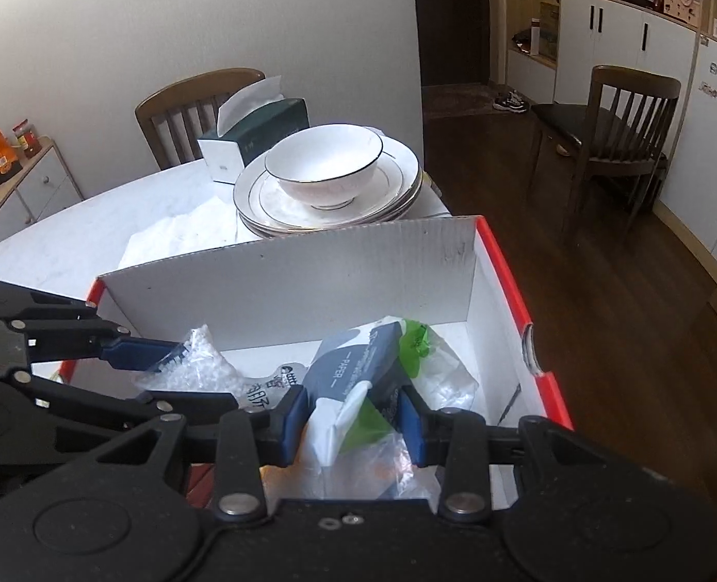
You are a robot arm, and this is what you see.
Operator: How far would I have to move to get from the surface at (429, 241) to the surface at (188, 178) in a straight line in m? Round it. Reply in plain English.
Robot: Around 0.46 m, point to point.
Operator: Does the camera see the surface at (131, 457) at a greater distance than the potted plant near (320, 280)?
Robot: There isn't a potted plant in this view.
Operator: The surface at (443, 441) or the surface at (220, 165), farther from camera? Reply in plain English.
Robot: I'd go with the surface at (220, 165).
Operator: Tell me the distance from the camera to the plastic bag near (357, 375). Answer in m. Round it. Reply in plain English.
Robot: Depth: 0.13 m.
